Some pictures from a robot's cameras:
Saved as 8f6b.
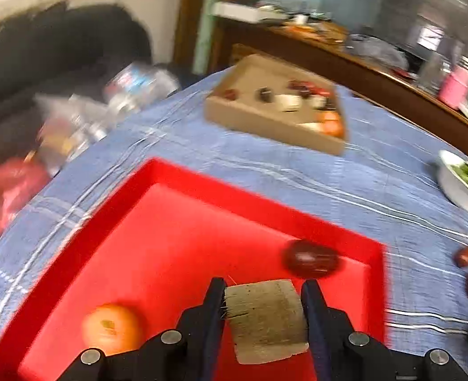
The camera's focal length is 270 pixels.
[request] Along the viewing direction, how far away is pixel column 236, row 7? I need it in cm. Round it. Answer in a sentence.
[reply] I'd estimate 89 centimetres.
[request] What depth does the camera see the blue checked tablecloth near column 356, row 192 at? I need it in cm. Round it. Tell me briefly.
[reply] Estimated at 32 centimetres.
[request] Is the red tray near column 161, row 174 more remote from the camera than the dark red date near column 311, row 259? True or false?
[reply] true
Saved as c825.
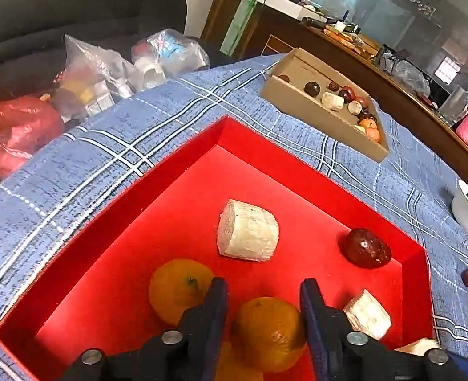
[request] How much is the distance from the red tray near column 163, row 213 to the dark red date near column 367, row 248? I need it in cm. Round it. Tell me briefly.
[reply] Best guess: 16 centimetres.
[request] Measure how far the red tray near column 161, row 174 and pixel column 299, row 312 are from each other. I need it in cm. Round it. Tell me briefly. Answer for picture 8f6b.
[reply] Roughly 19 centimetres.
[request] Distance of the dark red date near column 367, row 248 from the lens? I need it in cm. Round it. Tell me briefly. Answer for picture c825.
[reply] Around 20 centimetres.
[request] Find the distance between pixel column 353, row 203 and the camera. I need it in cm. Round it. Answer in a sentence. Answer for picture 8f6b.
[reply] The depth is 30 centimetres.
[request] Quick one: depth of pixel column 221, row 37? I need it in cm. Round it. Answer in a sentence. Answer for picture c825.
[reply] Its depth is about 128 centimetres.
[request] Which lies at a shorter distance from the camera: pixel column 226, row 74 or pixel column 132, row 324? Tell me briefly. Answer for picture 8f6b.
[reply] Looks like pixel column 132, row 324.
